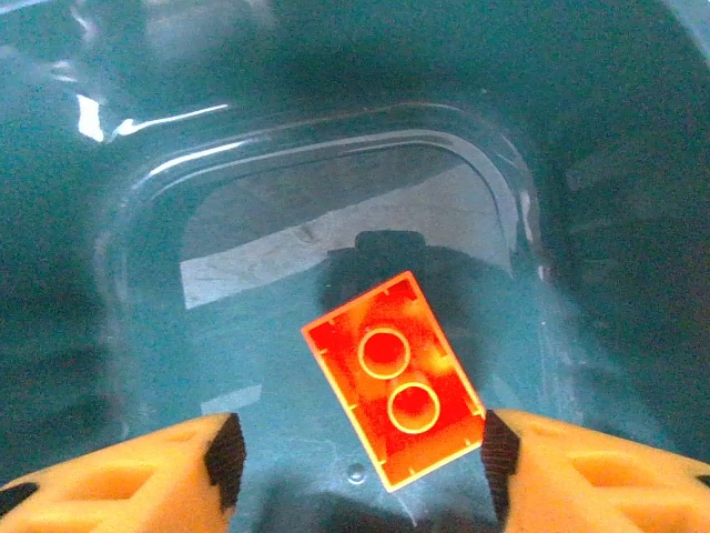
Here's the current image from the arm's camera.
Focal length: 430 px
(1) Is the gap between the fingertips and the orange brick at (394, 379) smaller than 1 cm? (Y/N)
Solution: N
